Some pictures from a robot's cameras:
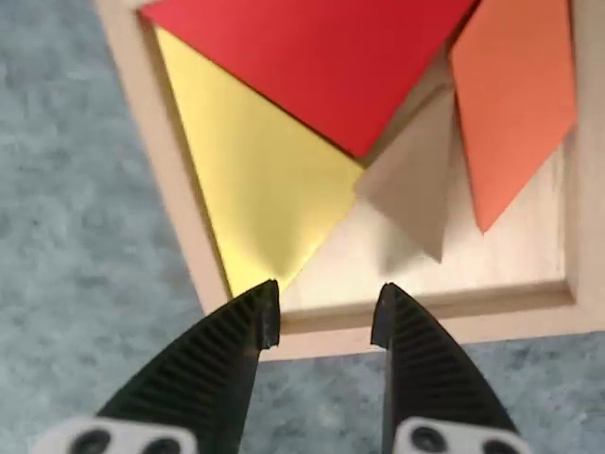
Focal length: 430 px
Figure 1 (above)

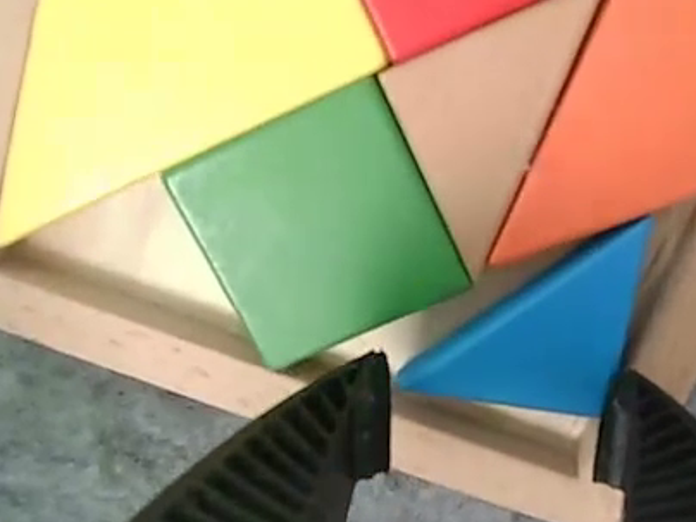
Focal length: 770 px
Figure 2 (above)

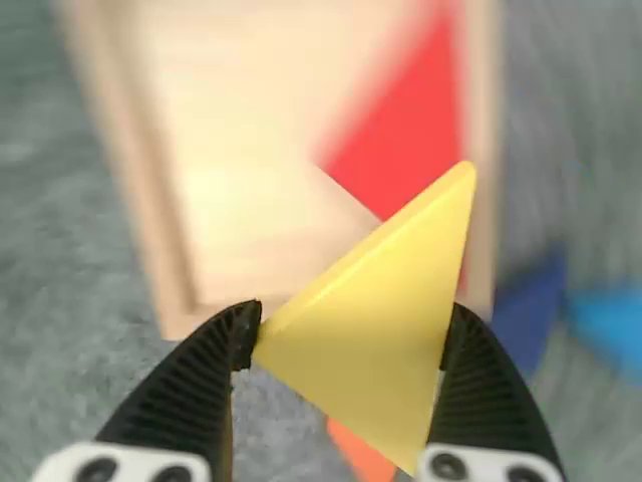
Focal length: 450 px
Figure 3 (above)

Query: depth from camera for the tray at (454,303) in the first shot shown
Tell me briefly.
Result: Looks like 13.7 centimetres.
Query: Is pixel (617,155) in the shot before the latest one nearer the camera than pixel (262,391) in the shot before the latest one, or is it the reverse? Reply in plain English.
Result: Pixel (617,155) in the shot before the latest one, it seems.
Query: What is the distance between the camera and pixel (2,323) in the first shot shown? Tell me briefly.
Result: Roughly 18.1 centimetres.
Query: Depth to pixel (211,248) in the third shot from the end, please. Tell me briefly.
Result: About 13.6 centimetres from the camera.
